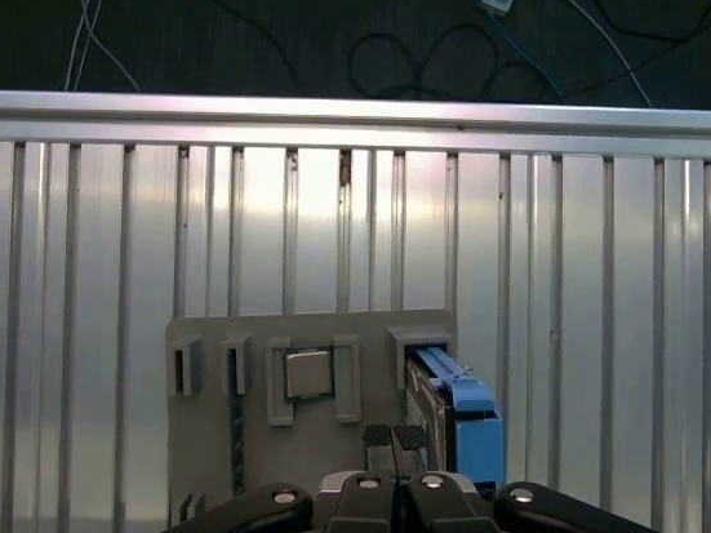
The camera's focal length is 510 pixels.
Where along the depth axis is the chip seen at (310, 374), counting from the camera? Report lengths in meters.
0.357 m
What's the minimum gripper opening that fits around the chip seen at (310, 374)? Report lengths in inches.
1.2 in
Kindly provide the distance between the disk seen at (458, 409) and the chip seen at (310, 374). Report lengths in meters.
0.164 m
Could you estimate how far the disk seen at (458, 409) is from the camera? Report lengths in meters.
0.213 m
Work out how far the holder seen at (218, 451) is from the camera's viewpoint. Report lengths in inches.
14.3 in
